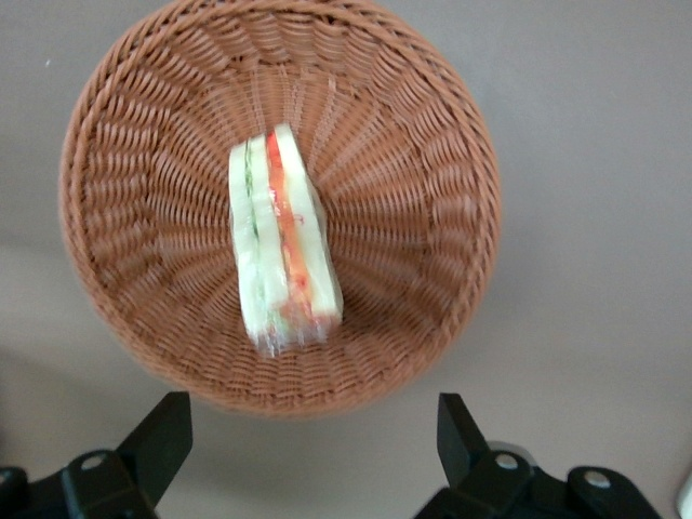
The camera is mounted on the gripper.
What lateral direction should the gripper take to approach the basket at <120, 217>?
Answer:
left
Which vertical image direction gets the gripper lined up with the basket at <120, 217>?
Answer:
up
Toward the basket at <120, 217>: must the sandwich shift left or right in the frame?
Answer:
left
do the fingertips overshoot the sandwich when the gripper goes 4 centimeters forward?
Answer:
No
